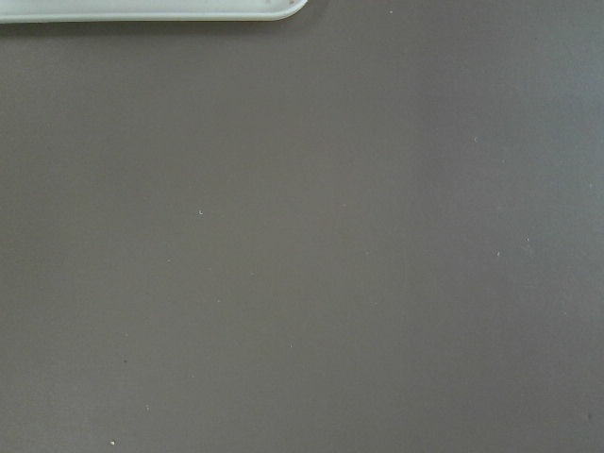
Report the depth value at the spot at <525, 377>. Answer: Its depth is about 33 centimetres.
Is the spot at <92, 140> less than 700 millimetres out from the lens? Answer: Yep.
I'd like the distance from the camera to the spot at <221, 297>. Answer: 32 centimetres or so.
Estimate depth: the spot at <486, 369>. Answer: 33 centimetres, roughly.
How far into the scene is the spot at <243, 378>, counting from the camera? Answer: About 32 centimetres.
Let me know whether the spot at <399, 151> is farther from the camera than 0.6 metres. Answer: Nope.
